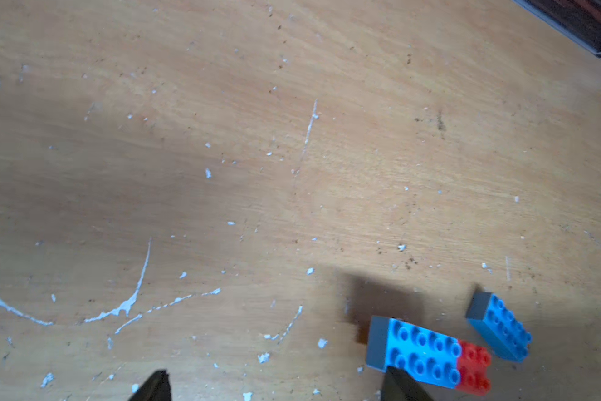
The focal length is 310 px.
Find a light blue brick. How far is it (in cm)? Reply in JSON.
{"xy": [405, 346], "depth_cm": 20.4}
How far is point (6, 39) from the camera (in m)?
0.193
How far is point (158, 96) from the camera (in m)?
0.226
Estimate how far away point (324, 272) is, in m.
0.254
